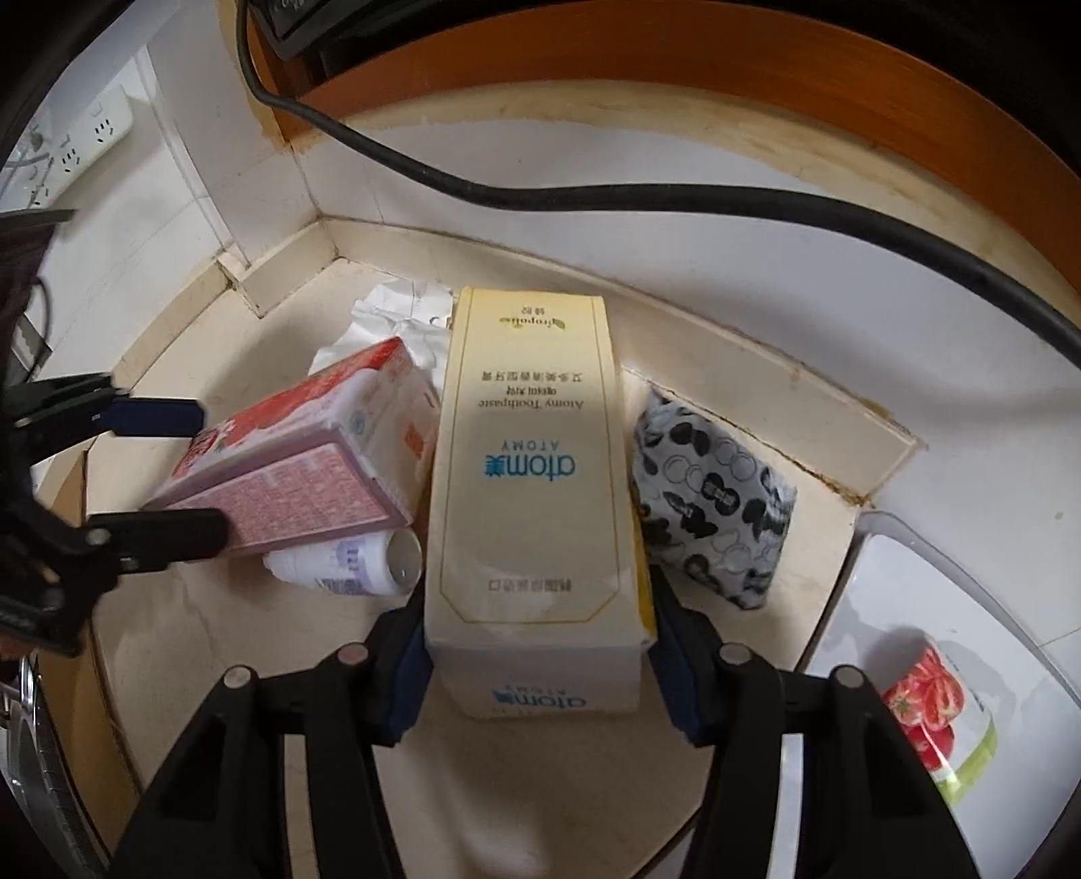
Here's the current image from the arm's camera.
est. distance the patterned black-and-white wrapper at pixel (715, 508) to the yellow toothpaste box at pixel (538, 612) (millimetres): 57
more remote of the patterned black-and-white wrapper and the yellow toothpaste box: patterned black-and-white wrapper
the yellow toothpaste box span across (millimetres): 48
